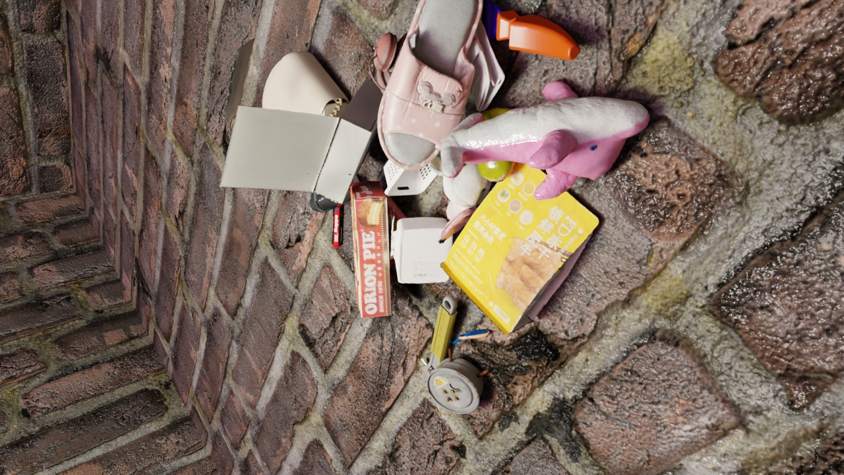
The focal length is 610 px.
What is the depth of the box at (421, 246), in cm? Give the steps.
Endpoints: (421, 217), (421, 283)
Real span ≈ 12.0 cm
Span in pixels = 283 - 217 = 66 px
Depth = focal length * real span / span in pixels = 610 * 12.0 / 66 = 110.9 cm
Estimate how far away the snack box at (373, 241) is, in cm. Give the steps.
Endpoints: (367, 181), (376, 316)
Real span ≈ 25.4 cm
Span in pixels = sqrt((376 - 367)^2 + (316 - 181)^2) = 135 px
Depth = focal length * real span / span in pixels = 610 * 25.4 / 135 = 114.8 cm
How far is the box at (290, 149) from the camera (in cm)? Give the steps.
Endpoints: (230, 141), (371, 141)
Real span ≈ 23.3 cm
Span in pixels = 371 - 230 = 141 px
Depth = focal length * real span / span in pixels = 610 * 23.3 / 141 = 100.8 cm
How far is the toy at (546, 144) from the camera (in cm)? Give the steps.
Endpoints: (449, 177), (636, 101)
Real span ≈ 26.3 cm
Span in pixels = sqrt((636 - 449)^2 + (177 - 101)^2) = 202 px
Depth = focal length * real span / span in pixels = 610 * 26.3 / 202 = 79.4 cm
